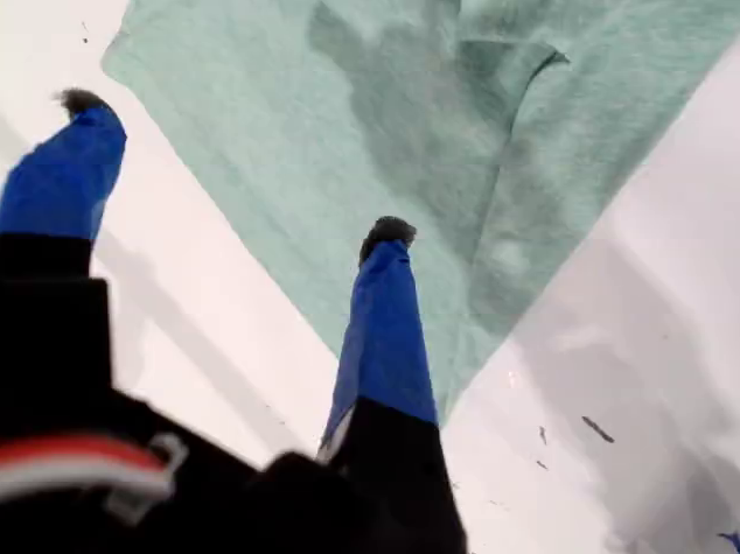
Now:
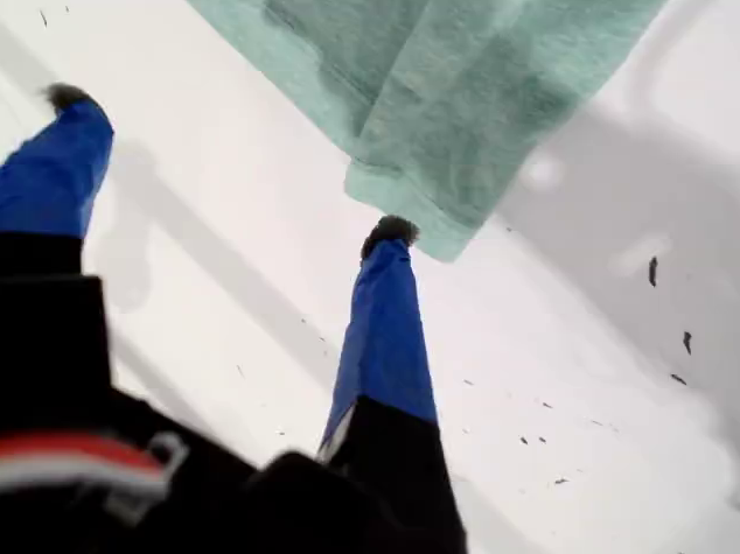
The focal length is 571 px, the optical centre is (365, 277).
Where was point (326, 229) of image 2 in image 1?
[287, 331]
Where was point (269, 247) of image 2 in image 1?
[242, 343]
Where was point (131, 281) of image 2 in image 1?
[126, 366]
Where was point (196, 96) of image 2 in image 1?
[194, 225]
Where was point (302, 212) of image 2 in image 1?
[270, 318]
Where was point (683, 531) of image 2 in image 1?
out of view
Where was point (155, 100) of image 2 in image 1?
[162, 226]
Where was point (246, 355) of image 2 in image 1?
[219, 434]
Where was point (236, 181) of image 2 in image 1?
[220, 290]
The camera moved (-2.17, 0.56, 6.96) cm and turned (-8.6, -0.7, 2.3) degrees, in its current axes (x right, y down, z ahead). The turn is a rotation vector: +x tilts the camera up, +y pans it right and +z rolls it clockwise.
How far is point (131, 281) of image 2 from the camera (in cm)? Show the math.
Match in image 1: (126, 366)
Lens distortion: small
With the camera's turn undone = (126, 366) rotated by (8.6, 0.7, -2.3) degrees = (139, 289)
Parallax in x = 139 - 131 = 8 px, too small to triangulate
Depth by eye ≈ 35.7 cm
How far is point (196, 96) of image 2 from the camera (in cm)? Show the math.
Match in image 1: (194, 225)
Lens distortion: small
With the camera's turn undone = (194, 225) rotated by (8.6, 0.7, -2.3) degrees = (194, 144)
Parallax in y = 144 - 96 = 48 px
Pixels from centre = 144 - 277 = -133 px
Depth = (focal length * move down - pixels from centre * move ahead) / parallax = (571 * 0.56 - (-133) * 6.96) / 48 = (319.76 - (-925.68)) / 48 = 1245.44 / 48 = 25.9 cm
